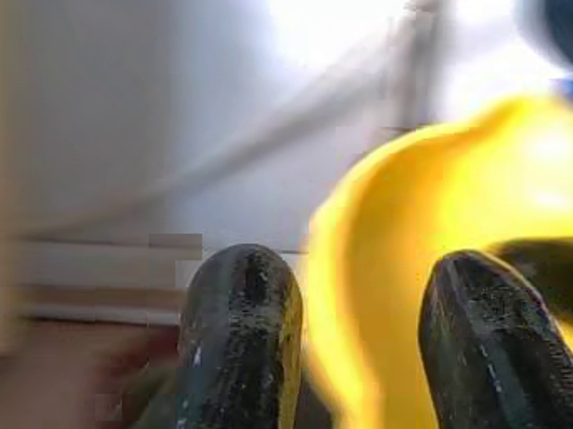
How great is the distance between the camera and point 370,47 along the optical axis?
1.724 ft

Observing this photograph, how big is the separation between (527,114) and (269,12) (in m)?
0.339

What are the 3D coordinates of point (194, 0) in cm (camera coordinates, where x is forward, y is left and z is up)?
(50.0, 6.7, 15.5)

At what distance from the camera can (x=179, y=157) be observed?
0.514 meters

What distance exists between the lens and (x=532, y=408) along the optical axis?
2.49 inches

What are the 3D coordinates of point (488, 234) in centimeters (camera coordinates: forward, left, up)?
(20.3, -6.2, -0.6)

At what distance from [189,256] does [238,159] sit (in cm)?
8.5

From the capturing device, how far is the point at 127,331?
1.503 ft

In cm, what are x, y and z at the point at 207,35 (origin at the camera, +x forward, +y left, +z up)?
(50.5, 5.8, 13.1)

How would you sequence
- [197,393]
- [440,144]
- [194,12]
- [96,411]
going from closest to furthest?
[197,393] < [440,144] < [96,411] < [194,12]

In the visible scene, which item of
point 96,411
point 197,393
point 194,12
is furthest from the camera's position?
point 194,12

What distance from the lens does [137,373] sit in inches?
16.57

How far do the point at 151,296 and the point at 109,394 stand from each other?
14.4 centimetres

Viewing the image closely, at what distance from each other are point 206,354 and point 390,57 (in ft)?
1.590

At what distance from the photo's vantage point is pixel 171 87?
19.87 inches

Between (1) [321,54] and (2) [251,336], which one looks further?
(1) [321,54]

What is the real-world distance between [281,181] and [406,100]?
11.5 cm

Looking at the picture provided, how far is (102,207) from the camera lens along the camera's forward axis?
508 millimetres

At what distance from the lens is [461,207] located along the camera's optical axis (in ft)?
0.661

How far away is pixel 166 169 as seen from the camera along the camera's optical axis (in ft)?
1.685

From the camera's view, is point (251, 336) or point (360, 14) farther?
point (360, 14)

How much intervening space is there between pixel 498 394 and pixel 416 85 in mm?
482

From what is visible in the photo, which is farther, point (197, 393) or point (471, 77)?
point (471, 77)
